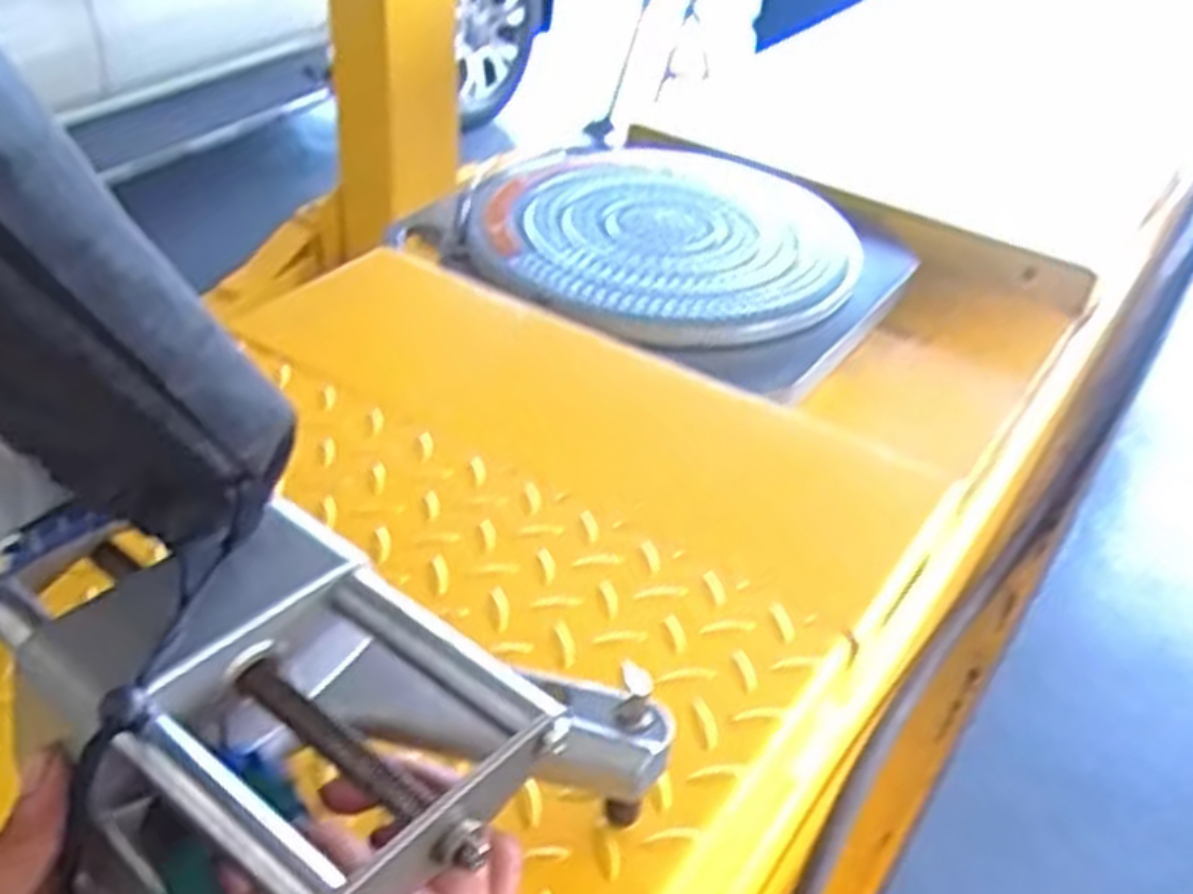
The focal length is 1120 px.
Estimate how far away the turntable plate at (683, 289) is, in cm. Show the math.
Edge pixels: (387, 233), (914, 269)
True size ~ 46.9 cm
Apparent size = sqrt((914 - 387)**2 + (269 - 233)**2) = 528 px
Depth = focal length * true size / apparent size = 1120 * 46.9 / 528 = 99.5 cm
